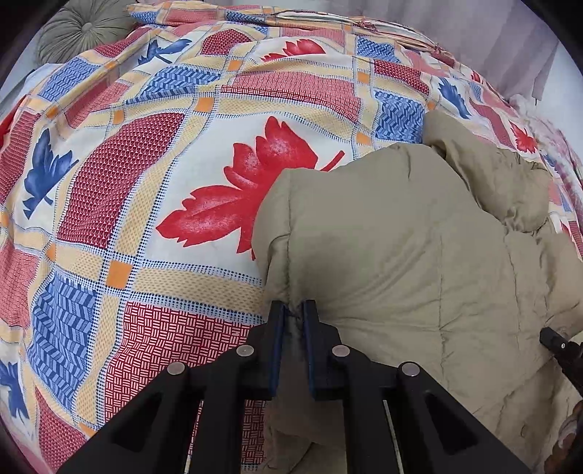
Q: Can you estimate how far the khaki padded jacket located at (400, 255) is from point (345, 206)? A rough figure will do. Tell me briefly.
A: Straight line: 4cm.
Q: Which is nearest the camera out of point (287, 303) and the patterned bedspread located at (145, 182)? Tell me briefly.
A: Going with point (287, 303).
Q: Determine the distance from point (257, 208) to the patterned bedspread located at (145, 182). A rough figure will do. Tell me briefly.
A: Estimated: 9cm.
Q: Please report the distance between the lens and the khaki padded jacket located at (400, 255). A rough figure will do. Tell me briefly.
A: Somewhere near 12cm.
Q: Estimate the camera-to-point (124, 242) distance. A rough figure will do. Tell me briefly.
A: 13cm from the camera.
